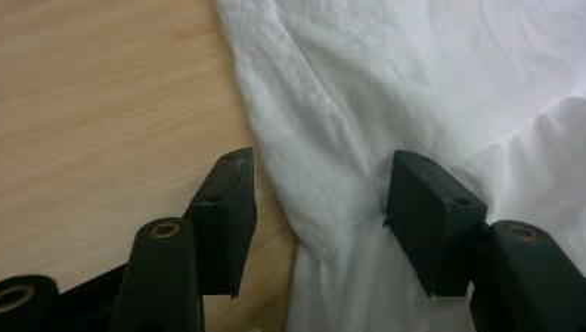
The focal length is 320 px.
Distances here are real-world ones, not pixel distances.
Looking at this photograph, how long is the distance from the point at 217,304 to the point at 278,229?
0.03 meters

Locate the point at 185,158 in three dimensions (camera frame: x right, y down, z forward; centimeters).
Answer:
(-4.1, -0.3, 12.2)

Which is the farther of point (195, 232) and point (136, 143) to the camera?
point (136, 143)

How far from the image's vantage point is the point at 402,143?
12.0 centimetres

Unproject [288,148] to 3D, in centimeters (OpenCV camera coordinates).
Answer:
(-0.2, -0.6, 11.4)

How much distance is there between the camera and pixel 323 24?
0.520 feet

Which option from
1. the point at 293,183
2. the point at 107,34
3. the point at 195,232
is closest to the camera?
the point at 195,232

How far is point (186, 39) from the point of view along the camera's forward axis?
0.15 meters

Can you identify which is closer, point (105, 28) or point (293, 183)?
point (293, 183)

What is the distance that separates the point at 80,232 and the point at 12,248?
2.1 cm

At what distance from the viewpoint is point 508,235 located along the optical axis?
0.07 meters

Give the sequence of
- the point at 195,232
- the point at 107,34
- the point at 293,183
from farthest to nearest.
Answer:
the point at 107,34 > the point at 293,183 > the point at 195,232

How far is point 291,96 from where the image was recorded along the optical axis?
5.11 inches

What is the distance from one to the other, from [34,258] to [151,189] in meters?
0.04

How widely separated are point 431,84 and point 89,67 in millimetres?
151

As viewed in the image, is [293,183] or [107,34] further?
[107,34]

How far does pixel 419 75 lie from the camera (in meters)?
0.14

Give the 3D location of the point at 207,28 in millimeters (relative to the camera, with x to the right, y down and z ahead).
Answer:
(-41, -66, 152)

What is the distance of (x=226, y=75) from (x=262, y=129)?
0.04m

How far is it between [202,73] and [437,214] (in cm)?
11.2

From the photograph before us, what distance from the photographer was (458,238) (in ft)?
0.24

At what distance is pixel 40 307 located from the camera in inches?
2.10

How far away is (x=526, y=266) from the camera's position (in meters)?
0.06
